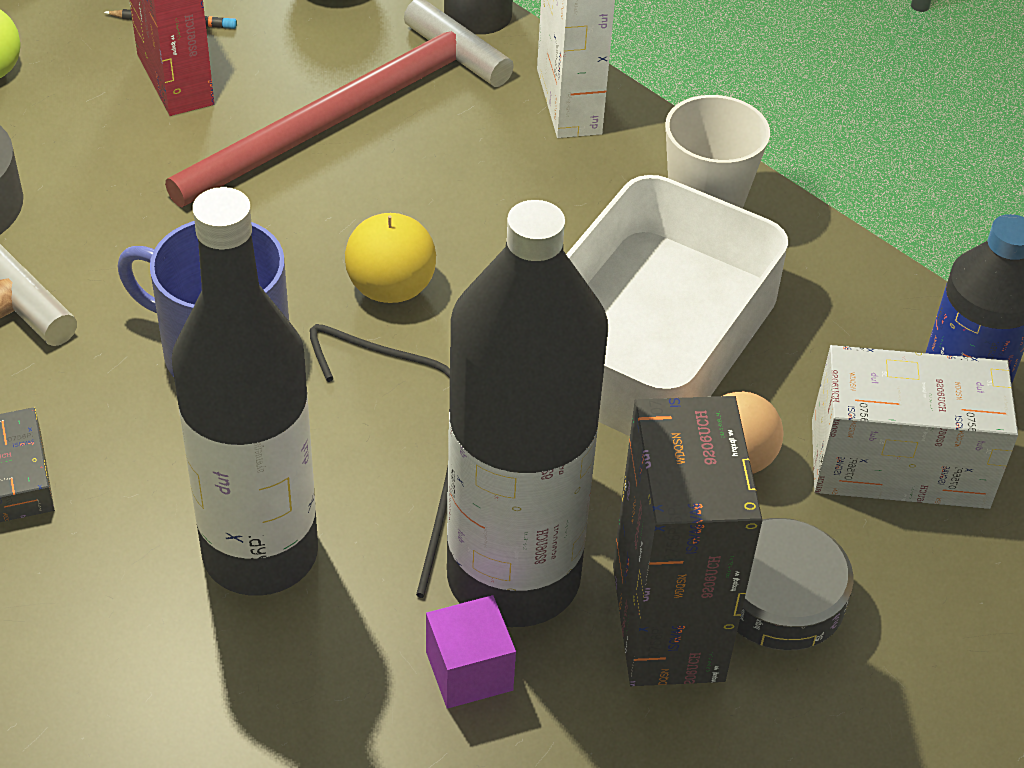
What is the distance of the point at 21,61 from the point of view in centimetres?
149.9

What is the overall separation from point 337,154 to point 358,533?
1.255 feet

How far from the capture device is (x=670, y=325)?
4.317ft

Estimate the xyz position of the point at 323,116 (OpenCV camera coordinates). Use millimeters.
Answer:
(-151, -215, 1434)

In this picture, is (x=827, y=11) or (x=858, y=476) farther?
(x=827, y=11)

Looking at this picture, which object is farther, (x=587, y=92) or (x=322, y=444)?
(x=587, y=92)

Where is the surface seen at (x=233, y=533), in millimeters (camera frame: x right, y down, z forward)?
(-171, 92, 1097)

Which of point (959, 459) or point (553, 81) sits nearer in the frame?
point (959, 459)

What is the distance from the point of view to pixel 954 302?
3.976 ft

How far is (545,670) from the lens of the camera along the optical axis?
3.657 ft

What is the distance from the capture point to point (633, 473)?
3.488 feet

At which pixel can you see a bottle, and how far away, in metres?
(985,299), 1.192 metres

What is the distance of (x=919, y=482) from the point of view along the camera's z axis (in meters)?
1.199

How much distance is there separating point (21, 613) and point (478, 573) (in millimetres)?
292

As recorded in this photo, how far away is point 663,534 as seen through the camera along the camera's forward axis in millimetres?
994

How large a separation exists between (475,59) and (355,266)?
28.5 centimetres

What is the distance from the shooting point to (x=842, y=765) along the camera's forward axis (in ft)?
3.534

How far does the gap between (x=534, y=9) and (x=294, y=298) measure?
138.2 centimetres
